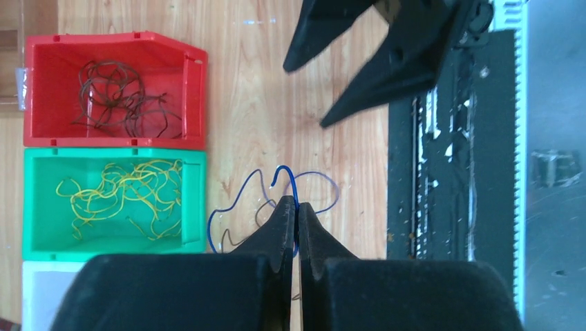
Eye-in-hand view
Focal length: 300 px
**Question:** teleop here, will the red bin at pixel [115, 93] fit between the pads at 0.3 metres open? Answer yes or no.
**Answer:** Yes

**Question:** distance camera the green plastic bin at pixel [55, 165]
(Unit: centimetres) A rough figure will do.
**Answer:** 34 centimetres

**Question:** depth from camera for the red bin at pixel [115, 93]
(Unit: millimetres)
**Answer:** 382 millimetres

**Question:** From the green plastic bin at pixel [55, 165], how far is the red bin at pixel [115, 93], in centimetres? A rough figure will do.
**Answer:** 11 centimetres

